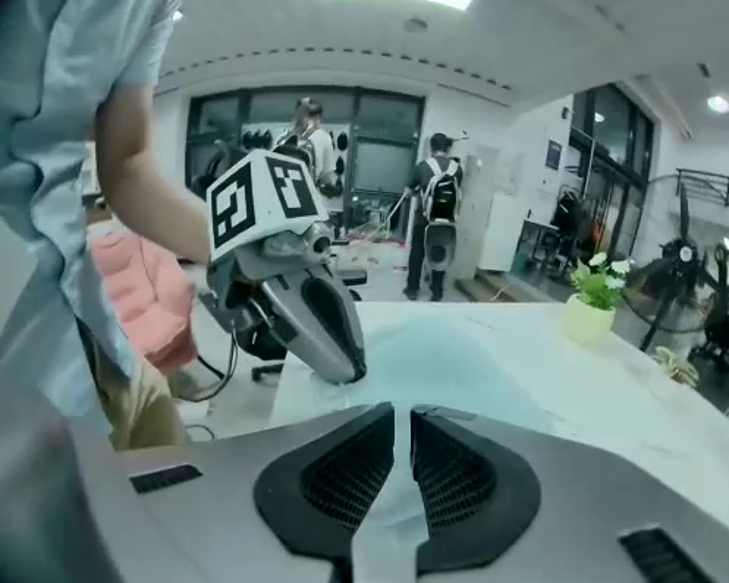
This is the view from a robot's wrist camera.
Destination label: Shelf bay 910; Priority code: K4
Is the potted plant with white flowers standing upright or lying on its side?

The potted plant is standing upright.

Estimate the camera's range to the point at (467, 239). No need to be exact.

about 255 centimeters

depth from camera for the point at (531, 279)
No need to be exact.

about 242 centimeters

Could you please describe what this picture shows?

A person in a light blue shirt holds a gripper bearing black-and-white markers over a white table with a potted plant, while two people wearing backpacks stand in the room behind.

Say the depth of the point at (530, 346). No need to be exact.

about 30 centimeters

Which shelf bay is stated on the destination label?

Shelf bay 910

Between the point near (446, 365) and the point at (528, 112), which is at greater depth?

the point at (528, 112)

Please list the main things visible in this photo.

People, grippers, a table, a potted plant, a fan, backpacks and a pink chair

